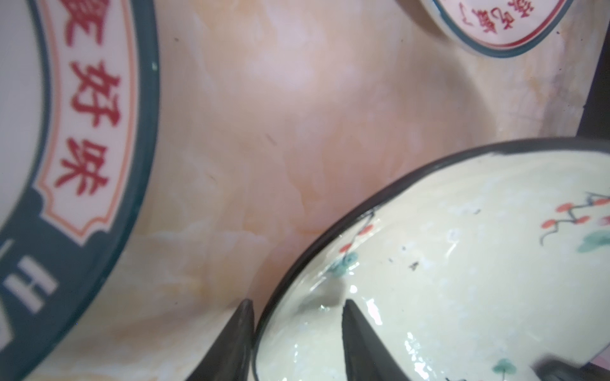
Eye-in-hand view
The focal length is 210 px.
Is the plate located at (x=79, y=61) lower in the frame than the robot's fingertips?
no
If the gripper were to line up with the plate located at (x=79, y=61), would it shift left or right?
left
